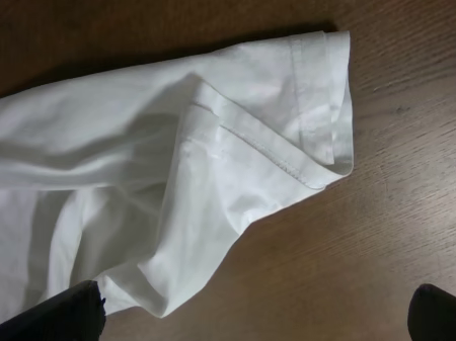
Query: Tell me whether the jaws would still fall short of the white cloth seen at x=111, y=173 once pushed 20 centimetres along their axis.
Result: no
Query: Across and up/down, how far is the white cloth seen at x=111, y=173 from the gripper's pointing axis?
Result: left by 10.3 centimetres, down by 2.2 centimetres
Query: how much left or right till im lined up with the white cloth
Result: left by 10.3 centimetres
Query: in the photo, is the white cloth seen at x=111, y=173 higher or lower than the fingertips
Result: higher
